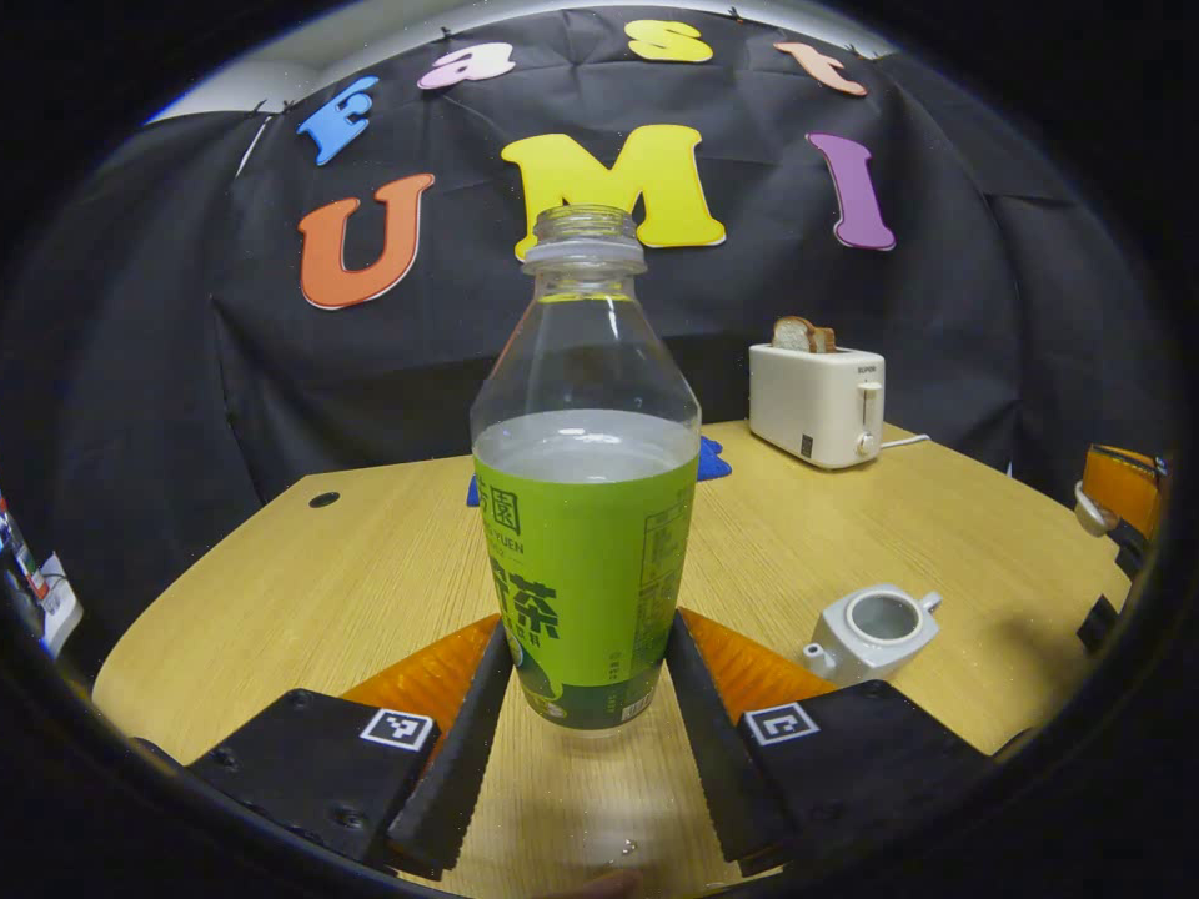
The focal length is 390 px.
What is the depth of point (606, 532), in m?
0.085
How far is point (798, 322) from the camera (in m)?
0.451
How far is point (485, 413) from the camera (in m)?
0.092
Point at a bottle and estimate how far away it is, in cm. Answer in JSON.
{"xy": [586, 410], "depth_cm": 8.4}
